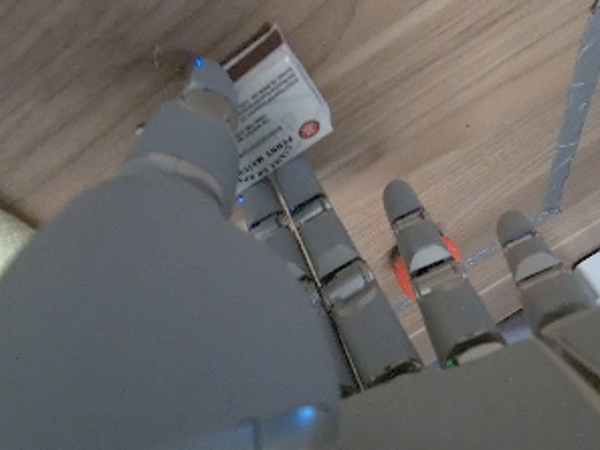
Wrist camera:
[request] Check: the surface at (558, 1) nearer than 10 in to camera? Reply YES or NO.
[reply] YES.
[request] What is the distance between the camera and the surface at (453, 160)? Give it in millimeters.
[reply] 236 mm.
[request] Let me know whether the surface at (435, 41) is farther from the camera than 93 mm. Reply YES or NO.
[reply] YES.
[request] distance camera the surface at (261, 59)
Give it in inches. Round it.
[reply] The depth is 5 in.
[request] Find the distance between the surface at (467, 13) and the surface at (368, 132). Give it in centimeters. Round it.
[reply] roughly 5 cm
